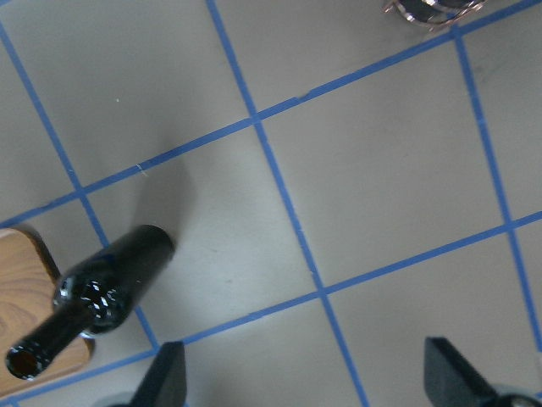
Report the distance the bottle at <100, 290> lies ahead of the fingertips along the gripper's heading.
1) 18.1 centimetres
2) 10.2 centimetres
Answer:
1)
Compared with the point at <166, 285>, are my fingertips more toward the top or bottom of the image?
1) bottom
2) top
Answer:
1)
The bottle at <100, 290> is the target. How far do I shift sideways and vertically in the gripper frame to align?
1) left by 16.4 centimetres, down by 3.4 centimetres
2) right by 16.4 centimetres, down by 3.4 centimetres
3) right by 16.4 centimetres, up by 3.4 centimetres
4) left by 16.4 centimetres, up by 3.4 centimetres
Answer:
1)
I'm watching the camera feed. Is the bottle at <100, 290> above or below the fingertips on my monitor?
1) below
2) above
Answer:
2)
